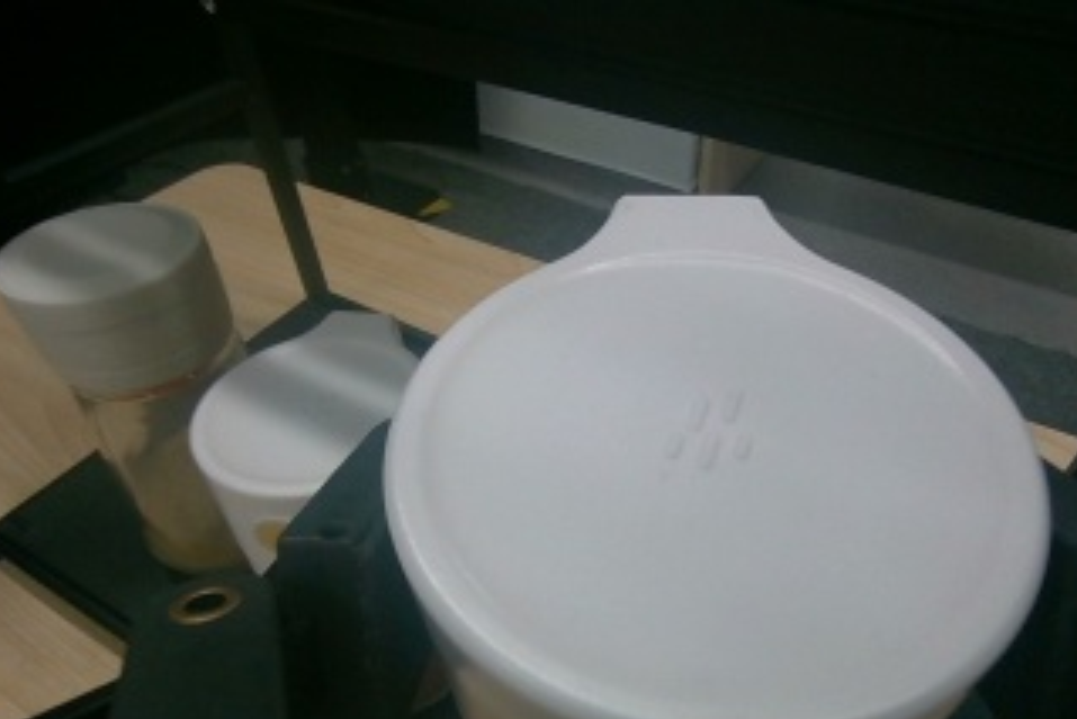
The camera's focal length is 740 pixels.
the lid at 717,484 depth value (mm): 72
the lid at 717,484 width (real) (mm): 64
